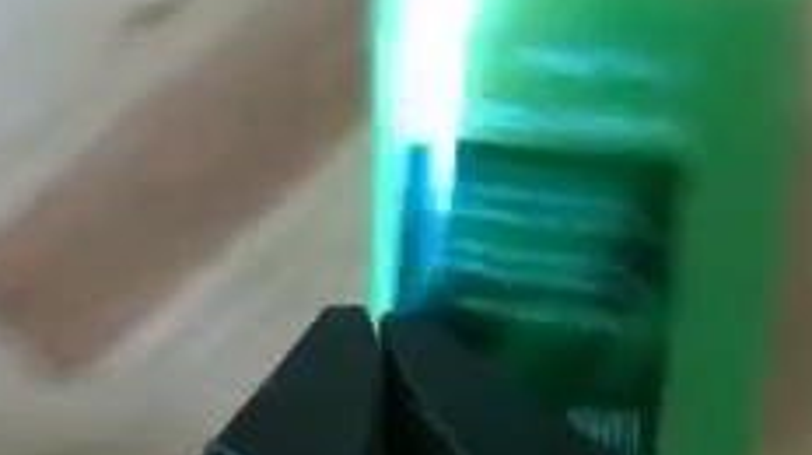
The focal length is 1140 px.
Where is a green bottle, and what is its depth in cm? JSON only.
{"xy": [589, 61], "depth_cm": 9.9}
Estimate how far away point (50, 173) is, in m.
0.133
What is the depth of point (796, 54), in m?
0.119
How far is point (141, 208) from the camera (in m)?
0.132
